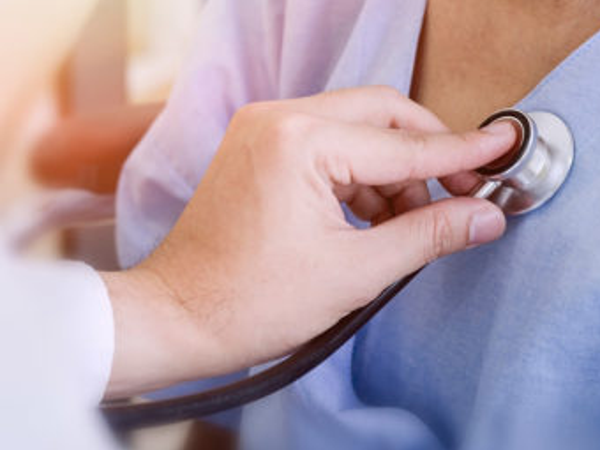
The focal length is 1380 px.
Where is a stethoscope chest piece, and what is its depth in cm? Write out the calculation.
Pixel: (528, 163)
Edge pixels: (503, 210), (555, 115)
Size in pixels = sqrt((555 - 503)^2 + (210 - 115)^2) = 108 px
Actual size ≈ 4.3 cm
Depth = focal length * actual size / size in pixels = 1380 * 4.3 / 108 = 54.9 cm
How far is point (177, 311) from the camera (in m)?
0.55
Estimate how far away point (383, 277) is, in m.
0.54
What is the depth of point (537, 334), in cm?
53.3
